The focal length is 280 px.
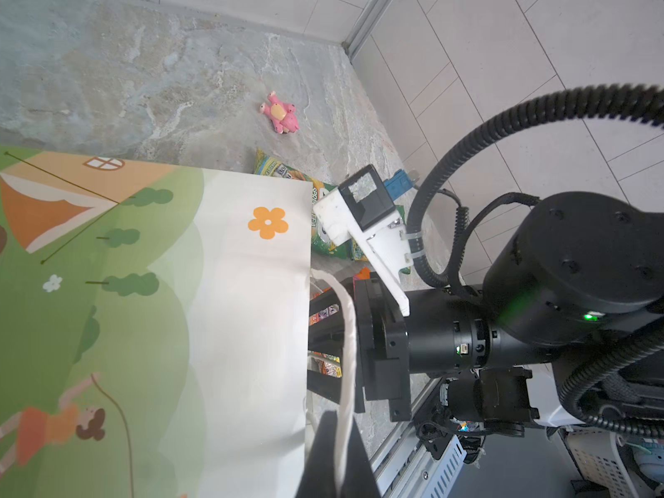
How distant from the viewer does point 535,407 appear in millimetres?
364

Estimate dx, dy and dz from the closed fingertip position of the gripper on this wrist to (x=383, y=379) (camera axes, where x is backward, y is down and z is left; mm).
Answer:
(-72, 21, -29)

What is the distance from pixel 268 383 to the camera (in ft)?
0.441

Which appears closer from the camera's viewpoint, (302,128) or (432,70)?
(302,128)

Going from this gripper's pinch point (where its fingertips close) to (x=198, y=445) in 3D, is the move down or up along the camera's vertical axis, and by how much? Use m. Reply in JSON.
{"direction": "down", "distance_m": 0.029}

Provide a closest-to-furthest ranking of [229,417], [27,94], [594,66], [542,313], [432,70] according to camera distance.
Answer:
[229,417], [542,313], [27,94], [594,66], [432,70]

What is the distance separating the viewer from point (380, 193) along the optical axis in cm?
18.3

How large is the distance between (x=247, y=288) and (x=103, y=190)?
101mm

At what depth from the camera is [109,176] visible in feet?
0.557

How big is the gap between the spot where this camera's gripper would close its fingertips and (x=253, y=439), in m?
0.056

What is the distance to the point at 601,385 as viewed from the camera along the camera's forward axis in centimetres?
16.7

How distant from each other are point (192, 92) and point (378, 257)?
402 millimetres

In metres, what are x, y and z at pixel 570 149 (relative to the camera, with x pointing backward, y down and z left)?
(-0.518, -0.174, -0.448)

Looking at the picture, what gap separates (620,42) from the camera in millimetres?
444

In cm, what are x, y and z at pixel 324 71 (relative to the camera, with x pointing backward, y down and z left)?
(-62.9, -36.8, 1.7)

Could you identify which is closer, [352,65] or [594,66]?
[594,66]

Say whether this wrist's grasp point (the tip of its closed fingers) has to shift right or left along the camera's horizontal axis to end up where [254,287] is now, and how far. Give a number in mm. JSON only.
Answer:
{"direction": "left", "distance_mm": 45}

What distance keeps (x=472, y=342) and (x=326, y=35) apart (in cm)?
74.7

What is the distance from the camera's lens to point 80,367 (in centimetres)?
12.6

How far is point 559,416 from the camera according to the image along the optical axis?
0.342 metres

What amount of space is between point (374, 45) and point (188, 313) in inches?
31.13

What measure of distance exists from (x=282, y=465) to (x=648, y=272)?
182 millimetres

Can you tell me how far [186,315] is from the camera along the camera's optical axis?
0.463 feet

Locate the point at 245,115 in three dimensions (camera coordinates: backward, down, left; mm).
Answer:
(-460, -201, 140)

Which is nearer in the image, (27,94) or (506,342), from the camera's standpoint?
(506,342)

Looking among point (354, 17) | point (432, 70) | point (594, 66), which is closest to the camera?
point (594, 66)

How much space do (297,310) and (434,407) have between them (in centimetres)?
41.5
